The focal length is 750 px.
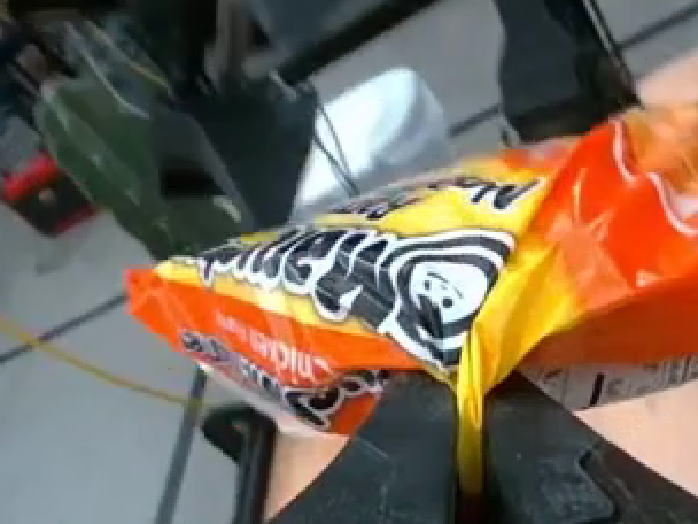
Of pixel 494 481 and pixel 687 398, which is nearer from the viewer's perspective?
pixel 494 481

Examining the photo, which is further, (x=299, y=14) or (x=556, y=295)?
(x=299, y=14)

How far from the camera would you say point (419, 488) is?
64 millimetres

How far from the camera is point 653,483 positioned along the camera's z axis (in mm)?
64

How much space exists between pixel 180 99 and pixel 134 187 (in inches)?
11.38

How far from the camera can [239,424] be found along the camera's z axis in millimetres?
709

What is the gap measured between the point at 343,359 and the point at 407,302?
1.5 centimetres

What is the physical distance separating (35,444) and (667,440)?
2847 mm

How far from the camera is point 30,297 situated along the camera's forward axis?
13.164 feet

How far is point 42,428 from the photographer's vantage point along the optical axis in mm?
2934

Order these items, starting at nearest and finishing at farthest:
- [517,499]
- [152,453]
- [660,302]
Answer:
[517,499] → [660,302] → [152,453]

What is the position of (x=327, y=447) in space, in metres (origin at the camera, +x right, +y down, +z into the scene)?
(-0.018, 0.159, 0.644)

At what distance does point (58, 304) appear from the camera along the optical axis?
372.0cm

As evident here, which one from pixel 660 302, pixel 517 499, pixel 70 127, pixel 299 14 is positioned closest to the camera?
pixel 517 499

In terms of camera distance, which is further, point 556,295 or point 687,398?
point 687,398

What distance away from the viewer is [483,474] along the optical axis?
8.3 cm

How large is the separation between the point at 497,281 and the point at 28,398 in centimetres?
343.2

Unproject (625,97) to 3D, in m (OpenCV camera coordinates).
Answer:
(0.217, -0.128, 0.567)

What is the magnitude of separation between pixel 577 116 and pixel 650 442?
24.3 cm

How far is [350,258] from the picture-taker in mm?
119

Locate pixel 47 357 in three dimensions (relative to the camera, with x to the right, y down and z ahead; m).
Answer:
(-1.327, 0.420, 3.367)

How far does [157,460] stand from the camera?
2319mm

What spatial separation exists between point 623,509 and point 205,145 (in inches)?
8.27
